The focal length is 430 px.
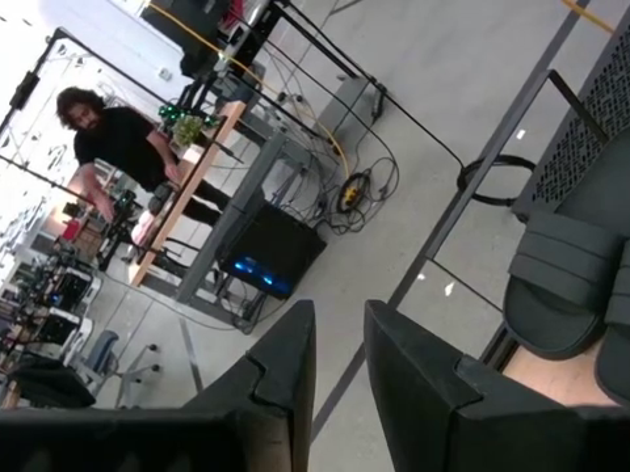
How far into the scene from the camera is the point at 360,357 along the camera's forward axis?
6.368 ft

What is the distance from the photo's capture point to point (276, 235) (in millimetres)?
2550

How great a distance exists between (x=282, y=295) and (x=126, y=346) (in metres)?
2.720

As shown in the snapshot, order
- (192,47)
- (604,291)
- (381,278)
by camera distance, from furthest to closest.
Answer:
(192,47) > (381,278) > (604,291)

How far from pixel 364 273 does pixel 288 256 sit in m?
0.573

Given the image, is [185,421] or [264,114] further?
[264,114]

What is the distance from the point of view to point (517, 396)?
59mm

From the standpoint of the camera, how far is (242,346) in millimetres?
2855

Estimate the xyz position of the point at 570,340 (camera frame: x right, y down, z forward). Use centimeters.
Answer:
(22.3, 9.1, 37.8)

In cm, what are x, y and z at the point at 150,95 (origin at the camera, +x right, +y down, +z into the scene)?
(-125.8, -107.4, 318.4)

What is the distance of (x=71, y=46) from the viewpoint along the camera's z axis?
2.915 meters

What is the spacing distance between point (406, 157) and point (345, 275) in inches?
29.83

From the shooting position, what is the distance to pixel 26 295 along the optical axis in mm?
3790

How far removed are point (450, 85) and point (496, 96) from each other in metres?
0.395

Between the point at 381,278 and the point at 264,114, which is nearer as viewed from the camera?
the point at 381,278

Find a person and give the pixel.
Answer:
[129,144]

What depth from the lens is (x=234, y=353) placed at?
2885 mm

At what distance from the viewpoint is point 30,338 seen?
12.508 ft
